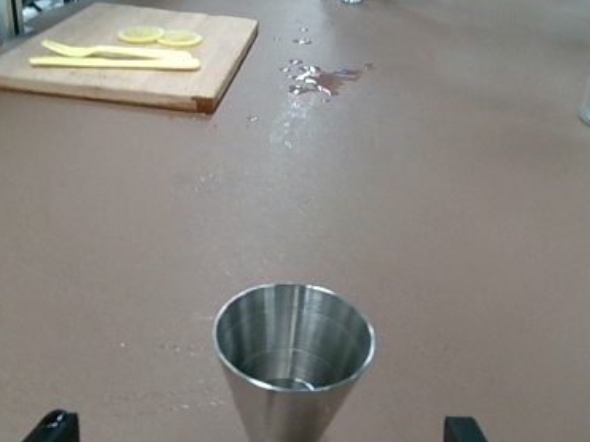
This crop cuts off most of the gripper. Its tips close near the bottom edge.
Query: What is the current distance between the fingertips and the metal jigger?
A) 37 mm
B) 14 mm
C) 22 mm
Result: A
